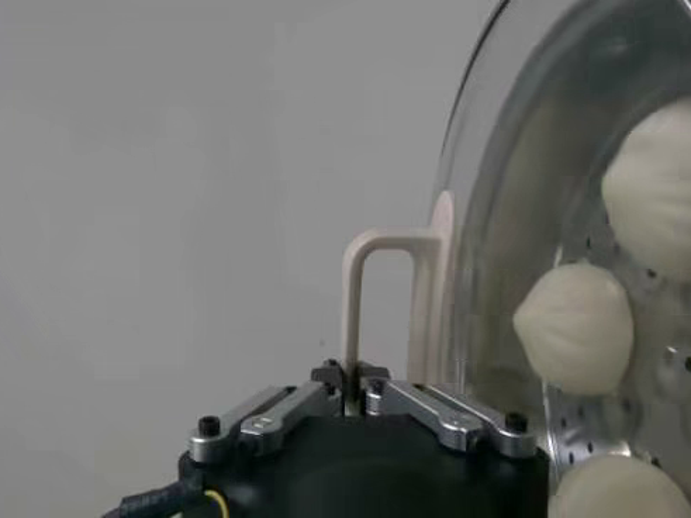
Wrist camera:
Q1. How far off is pixel (x=183, y=78) from whoever took this picture in centimeters? Answer in JSON.
A1. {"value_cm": 52.6}

Q2. What's the camera's distance to pixel (x=59, y=176) in centimeters? Answer in JSON.
A2. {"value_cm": 52.5}

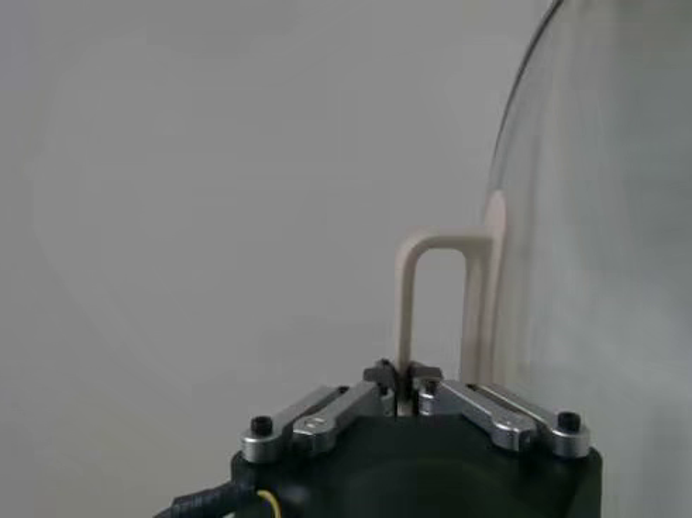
Q3. How far off is pixel (x=3, y=387) from whoever took this picture in centimeters? Answer in JSON.
A3. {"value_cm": 67.8}

Q4. What's the camera's distance to pixel (x=161, y=51) in centimeters? Answer in JSON.
A4. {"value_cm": 58.8}

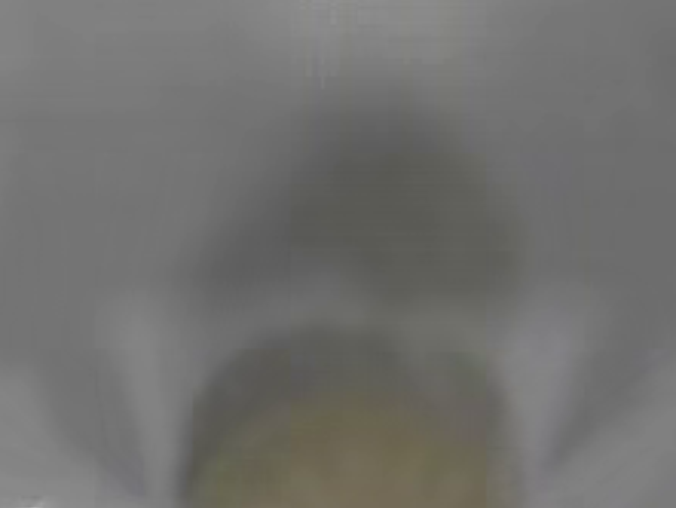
Q5. How far off is pixel (x=249, y=258) from whoever took this picture in centimeters? Answer in JSON.
A5. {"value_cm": 24.7}

Q6. What's the camera's distance to pixel (x=561, y=99) in centimeters? Answer in JSON.
A6. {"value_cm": 25.9}

